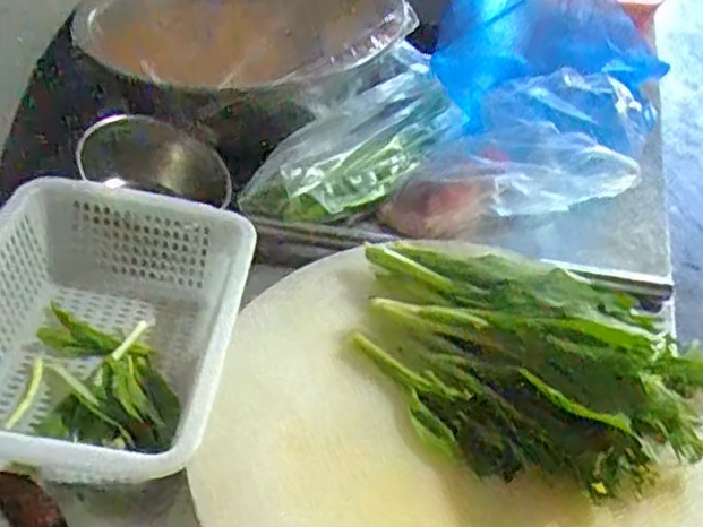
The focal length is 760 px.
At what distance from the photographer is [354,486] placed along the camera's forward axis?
57.7cm

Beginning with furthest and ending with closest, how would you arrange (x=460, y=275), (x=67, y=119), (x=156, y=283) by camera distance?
1. (x=67, y=119)
2. (x=156, y=283)
3. (x=460, y=275)

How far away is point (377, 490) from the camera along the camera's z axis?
22.79 inches

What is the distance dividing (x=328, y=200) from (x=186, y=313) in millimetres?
203

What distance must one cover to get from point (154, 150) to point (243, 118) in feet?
0.361

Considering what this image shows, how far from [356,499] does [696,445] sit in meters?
0.257

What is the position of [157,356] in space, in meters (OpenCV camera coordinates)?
(-0.185, 0.089, 0.733)

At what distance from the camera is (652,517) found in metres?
0.541

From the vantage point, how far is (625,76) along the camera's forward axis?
3.015 feet

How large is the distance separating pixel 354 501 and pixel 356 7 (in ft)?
3.405

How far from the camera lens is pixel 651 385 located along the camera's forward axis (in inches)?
22.01

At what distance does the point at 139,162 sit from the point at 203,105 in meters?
0.099

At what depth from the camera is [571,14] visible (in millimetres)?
943

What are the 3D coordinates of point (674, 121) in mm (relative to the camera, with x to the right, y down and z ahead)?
(1136, -500, 2680)

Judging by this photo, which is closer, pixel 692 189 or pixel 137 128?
pixel 137 128

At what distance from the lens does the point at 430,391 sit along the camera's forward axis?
0.626 m

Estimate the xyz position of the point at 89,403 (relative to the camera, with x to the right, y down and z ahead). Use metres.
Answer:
(-0.223, 0.119, 0.654)

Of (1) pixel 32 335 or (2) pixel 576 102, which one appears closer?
(1) pixel 32 335

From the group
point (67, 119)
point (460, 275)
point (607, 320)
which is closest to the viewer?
point (607, 320)

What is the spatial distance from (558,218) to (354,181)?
0.237 metres

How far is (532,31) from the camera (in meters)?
0.961

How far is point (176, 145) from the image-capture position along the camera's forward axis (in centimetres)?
87.8

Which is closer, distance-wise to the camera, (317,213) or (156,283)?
(156,283)
